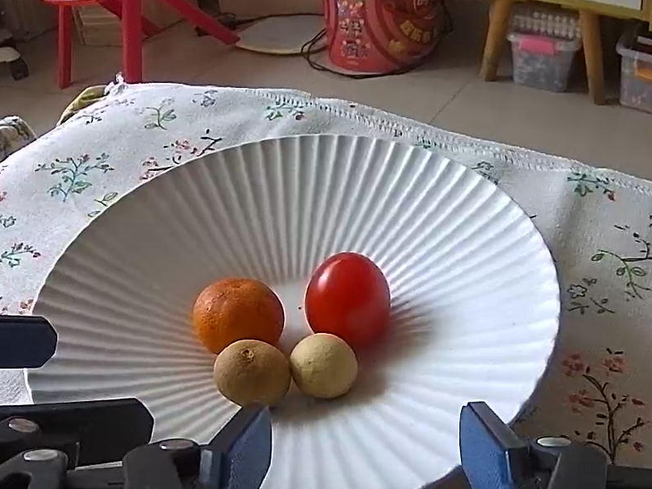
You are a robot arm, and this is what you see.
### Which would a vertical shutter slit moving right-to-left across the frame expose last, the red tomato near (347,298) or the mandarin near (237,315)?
the mandarin

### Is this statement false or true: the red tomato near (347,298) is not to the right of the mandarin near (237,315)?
false

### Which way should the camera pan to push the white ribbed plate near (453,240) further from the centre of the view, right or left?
left

